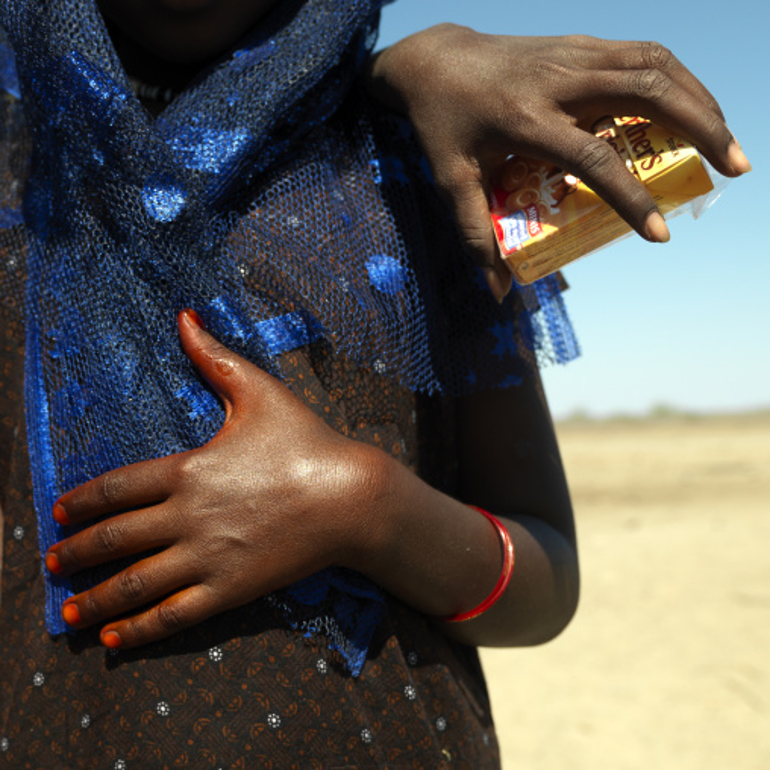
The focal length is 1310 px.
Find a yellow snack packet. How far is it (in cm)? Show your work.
Pixel: (575, 209)
Endpoints: (497, 238), (696, 150)
Span in the image = √((696 - 497)² + (238 - 150)²) = 218 px
Physical span ≈ 10.1 cm
Distance = focal length × physical span / span in the image = 1310 × 10.1 / 218 = 60.7 cm
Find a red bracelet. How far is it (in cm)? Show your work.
Pixel: (500, 579)
Endpoints: (476, 616), (507, 529)
Span in the image = √((507 - 476)² + (616 - 529)²) = 92 px
Physical span ≈ 4.8 cm
Distance = focal length × physical span / span in the image = 1310 × 4.8 / 92 = 68.3 cm
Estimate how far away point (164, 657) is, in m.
0.609
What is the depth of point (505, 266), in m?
0.637
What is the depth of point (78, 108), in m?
0.614
